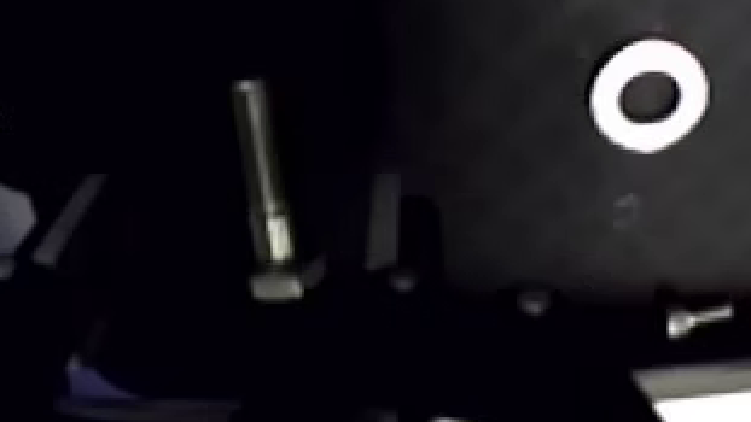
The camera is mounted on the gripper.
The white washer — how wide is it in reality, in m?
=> 0.024m.
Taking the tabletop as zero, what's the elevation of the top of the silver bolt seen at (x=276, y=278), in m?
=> 0.022m.
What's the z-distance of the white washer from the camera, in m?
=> 0.175m.
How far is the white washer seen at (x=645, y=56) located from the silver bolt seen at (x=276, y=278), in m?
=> 0.086m.
